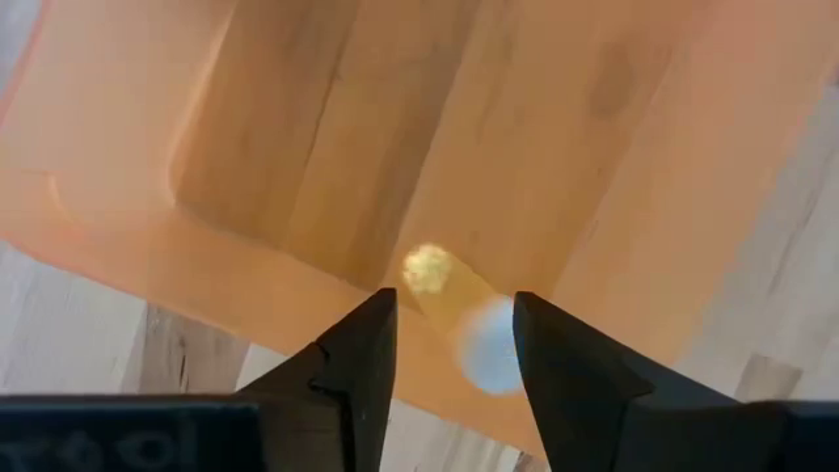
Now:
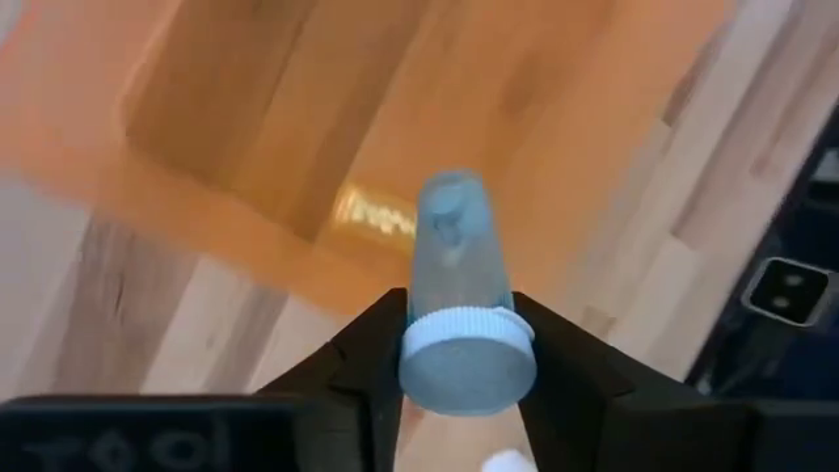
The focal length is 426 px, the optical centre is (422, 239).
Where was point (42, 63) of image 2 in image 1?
[103, 144]
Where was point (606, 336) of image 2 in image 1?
[792, 398]
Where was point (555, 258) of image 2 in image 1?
[693, 295]
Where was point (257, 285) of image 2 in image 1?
hidden
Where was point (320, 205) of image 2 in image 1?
[379, 254]
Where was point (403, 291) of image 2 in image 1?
on the gripper
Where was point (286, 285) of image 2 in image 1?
hidden
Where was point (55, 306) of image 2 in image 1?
[127, 380]
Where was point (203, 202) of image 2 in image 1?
[255, 263]
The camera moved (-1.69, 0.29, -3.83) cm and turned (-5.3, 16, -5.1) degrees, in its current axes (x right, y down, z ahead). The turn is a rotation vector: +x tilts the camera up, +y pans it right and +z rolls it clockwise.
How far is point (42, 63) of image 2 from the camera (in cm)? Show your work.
Same point in image 1: (103, 144)
Lens distortion: small
With the camera's turn undone = (103, 144) rotated by (5.3, -16, 5.1) degrees = (-141, 17)
Parallax in x = -141 - 42 = -183 px
Pixels from centre = -141 - 422 = -563 px
Depth = (focal length × move right - pixels from centre × move ahead) / parallax = (426 × (-1.69) - (-563) × (-3.83)) / (-183) = (-719.94 - 2156.29) / (-183) = -2876.23 / (-183) = 15.7 cm
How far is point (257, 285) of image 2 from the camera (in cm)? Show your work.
Same point in image 1: hidden, so can't triangulate
Depth by eye ≈ 20.3 cm
